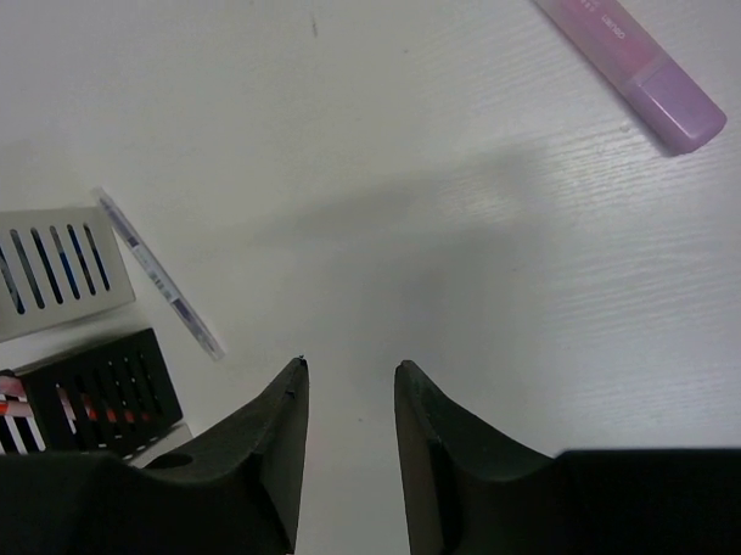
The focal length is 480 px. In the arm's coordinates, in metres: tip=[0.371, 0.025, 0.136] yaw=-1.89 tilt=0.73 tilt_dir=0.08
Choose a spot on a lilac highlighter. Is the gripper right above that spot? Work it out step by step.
Lilac highlighter: pixel (632, 55)
Going straight down, the gripper lands at: (436, 288)
Gap right in the image ≈ 0.091 m
Gap up in the image ≈ 0.119 m
Image right, in the arm's axes = (cos(yaw), sin(yaw)) = (cos(-1.89), sin(-1.89)) = (-0.314, -0.949)
Image up, in the arm's axes = (-sin(yaw), cos(yaw)) = (0.949, -0.314)
Move = gap right × image right + gap up × image up = 0.091 × (-0.314, -0.949) + 0.119 × (0.949, -0.314) = (0.084, -0.124) m
New position = tip + move = (0.371, 0.025) + (0.084, -0.124) = (0.455, -0.099) m
Distance to move = √(0.084² + (-0.124)²) = 0.150 m
Lined up (within 0.02 m)? 0.150 ≥ 0.02, so no
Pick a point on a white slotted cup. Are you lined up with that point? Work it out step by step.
White slotted cup: pixel (41, 261)
Going straight down, the gripper lands at: (436, 288)
Gap right in the image ≈ -0.236 m
Gap up in the image ≈ 0.017 m
Image right, in the arm's axes = (cos(yaw), sin(yaw)) = (cos(-1.89), sin(-1.89)) = (-0.314, -0.949)
Image up, in the arm's axes = (-sin(yaw), cos(yaw)) = (0.949, -0.314)
Move = gap right × image right + gap up × image up = -0.236 × (-0.314, -0.949) + 0.017 × (0.949, -0.314) = (0.090, 0.219) m
New position = tip + move = (0.371, 0.025) + (0.090, 0.219) = (0.461, 0.244) m
Distance to move = √(0.090² + 0.219²) = 0.237 m
Lined up (within 0.02 m)? 0.237 ≥ 0.02, so no
